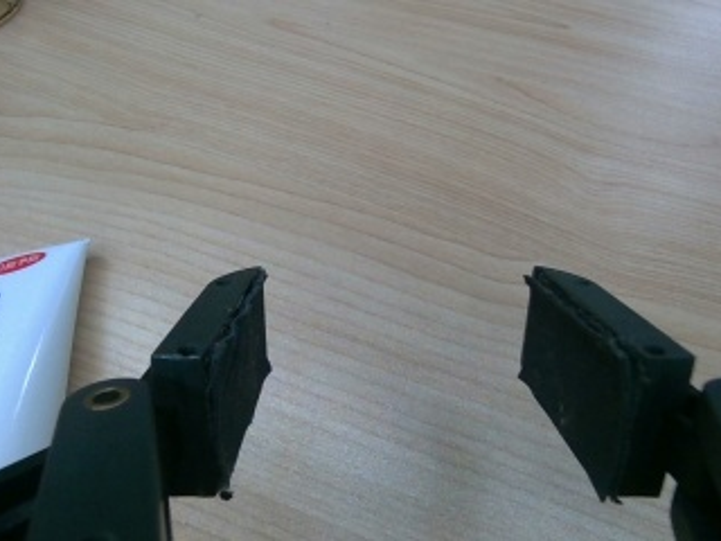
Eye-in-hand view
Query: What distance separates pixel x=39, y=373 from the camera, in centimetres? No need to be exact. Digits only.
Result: 12
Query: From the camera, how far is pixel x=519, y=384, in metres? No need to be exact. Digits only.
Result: 0.15
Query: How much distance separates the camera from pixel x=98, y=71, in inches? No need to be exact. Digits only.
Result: 9
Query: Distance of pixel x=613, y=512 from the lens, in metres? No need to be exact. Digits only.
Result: 0.13
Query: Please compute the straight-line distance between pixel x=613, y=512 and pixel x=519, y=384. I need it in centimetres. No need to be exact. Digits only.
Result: 4
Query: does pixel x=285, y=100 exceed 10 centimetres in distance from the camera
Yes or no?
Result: yes
